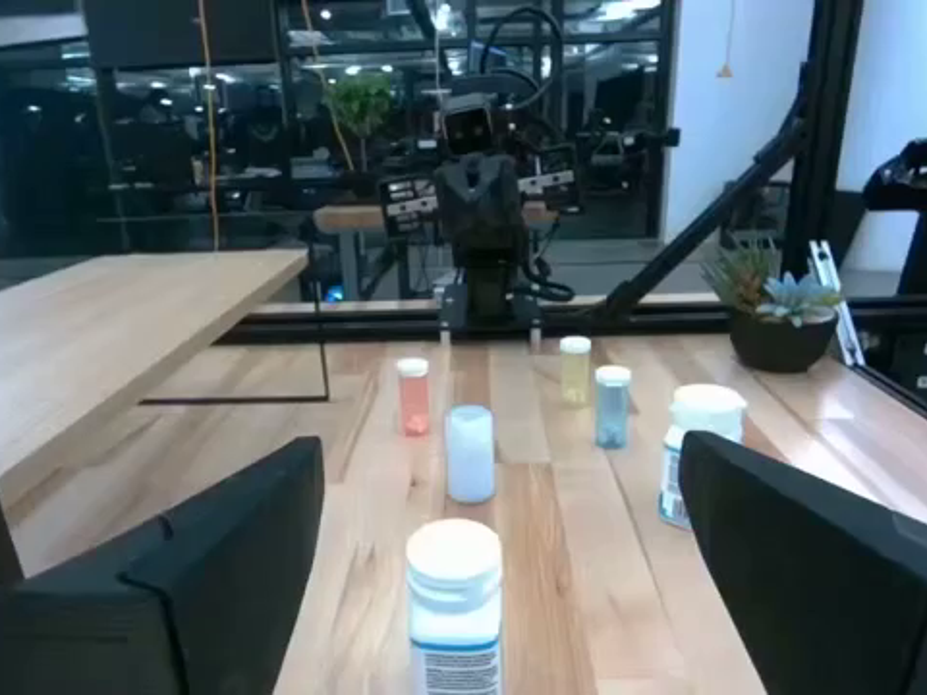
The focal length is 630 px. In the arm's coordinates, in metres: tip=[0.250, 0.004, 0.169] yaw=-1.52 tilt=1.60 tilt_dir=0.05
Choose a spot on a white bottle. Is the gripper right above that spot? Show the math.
White bottle: pixel (452, 595)
Where the gripper would land: below the image
Offset right in the image ≈ -0.010 m
Offset up in the image ≈ 0.098 m
Image right, in the arm's axes = (cos(yaw), sin(yaw)) = (cos(-1.52), sin(-1.52)) = (0.051, -0.999)
Image up, in the arm's axes = (-sin(yaw), cos(yaw)) = (0.999, 0.051)
Move = offset right · image right + offset up · image up = -0.010 · (0.051, -0.999) + 0.098 · (0.999, 0.051) = (0.097, 0.015) m
Goal = tip + move = (0.250, 0.004) + (0.097, 0.015) = (0.347, 0.019) m
Distance to move = √(0.097² + 0.015²) = 0.098 m
Lined up (within 0.02 m)? 0.098 ≥ 0.02, so no
